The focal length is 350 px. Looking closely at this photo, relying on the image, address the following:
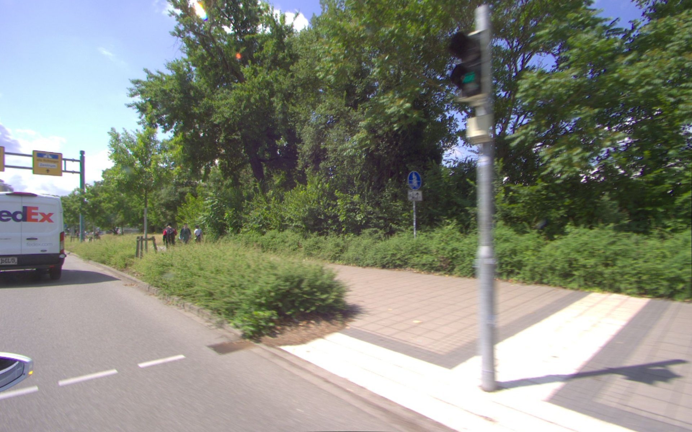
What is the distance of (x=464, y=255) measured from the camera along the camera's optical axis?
9.65 m

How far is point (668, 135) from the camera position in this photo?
27.6 ft

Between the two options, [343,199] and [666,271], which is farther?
[343,199]

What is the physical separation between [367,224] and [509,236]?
6.90m

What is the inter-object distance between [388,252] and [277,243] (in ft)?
22.9

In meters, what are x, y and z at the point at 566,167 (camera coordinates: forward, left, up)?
(9.21, -5.73, 1.38)

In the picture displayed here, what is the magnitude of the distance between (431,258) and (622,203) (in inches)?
185

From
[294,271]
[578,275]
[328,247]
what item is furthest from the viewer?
[328,247]

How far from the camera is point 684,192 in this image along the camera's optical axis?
25.2 feet

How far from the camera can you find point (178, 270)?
24.4 ft

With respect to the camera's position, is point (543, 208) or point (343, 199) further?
point (343, 199)

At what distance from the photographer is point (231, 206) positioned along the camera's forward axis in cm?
2224

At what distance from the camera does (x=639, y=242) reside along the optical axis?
740cm

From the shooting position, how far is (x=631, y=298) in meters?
6.71

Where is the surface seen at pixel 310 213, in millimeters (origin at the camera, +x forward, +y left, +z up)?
(15952, 1613, 383)

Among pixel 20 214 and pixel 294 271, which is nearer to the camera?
pixel 294 271

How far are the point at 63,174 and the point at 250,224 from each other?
19.0 metres

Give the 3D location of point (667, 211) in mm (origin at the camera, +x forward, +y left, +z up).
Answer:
(7888, -7163, 231)

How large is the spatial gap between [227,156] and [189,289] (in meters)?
19.8

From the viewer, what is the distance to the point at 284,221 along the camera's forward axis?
19324mm

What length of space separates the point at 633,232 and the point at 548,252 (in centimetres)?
202

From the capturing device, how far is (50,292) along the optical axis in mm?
8524

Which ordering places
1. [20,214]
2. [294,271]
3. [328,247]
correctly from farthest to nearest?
1. [328,247]
2. [20,214]
3. [294,271]
